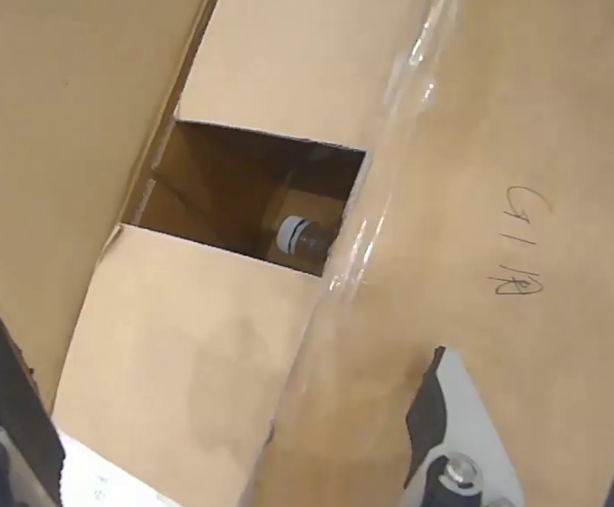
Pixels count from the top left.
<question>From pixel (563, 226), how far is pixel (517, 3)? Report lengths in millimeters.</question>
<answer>They're about 80 millimetres apart.</answer>
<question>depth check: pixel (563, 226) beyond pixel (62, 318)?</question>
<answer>no</answer>
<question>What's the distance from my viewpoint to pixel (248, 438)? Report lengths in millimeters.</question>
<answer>175 millimetres, roughly.</answer>
